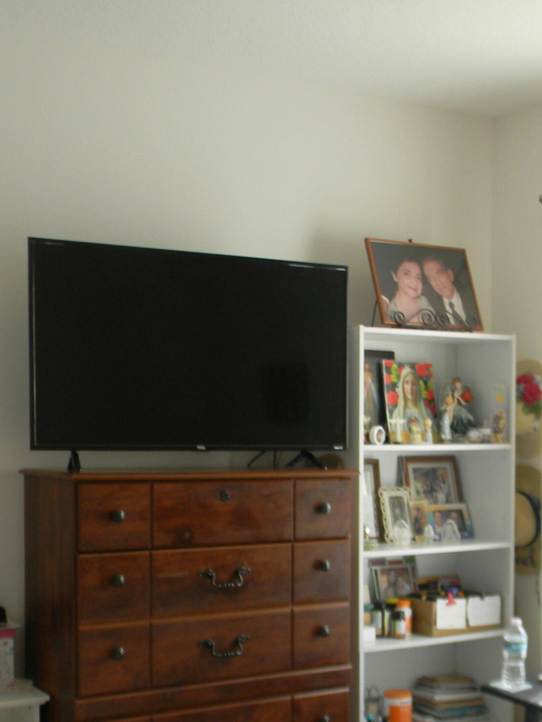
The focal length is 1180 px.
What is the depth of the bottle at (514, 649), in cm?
353.7
